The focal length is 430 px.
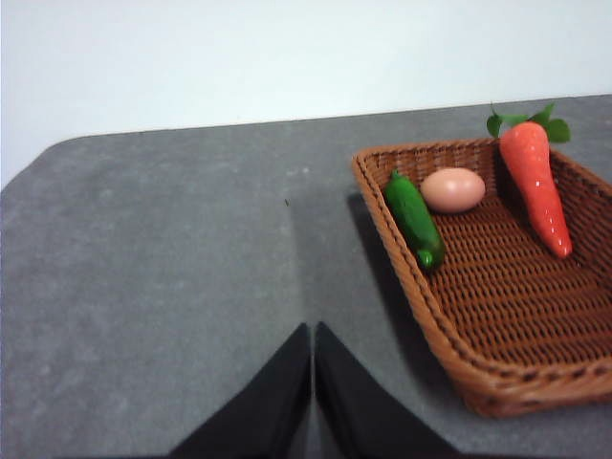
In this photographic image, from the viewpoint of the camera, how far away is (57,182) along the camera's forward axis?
0.589 m

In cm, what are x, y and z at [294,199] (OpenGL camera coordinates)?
(-2.3, 3.6, -51.2)

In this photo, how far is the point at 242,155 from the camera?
0.638 m

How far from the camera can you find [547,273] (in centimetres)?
36.1

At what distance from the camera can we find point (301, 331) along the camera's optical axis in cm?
11.2

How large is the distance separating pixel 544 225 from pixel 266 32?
1.663 feet

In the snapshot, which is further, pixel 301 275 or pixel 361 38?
pixel 361 38

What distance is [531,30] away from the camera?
71.7 centimetres

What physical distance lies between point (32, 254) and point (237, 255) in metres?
0.210

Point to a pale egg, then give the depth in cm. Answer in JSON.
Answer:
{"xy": [451, 189], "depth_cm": 42.9}

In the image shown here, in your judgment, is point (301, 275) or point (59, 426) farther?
point (301, 275)

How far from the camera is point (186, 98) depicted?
72.1 cm

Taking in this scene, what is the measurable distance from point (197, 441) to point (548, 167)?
42.9cm

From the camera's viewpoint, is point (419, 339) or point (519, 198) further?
point (519, 198)

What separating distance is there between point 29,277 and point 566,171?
511 millimetres

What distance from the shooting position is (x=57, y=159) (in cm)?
66.7

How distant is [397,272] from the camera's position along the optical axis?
11.39 inches

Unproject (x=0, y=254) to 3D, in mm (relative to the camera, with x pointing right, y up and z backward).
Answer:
(-318, -25, -443)
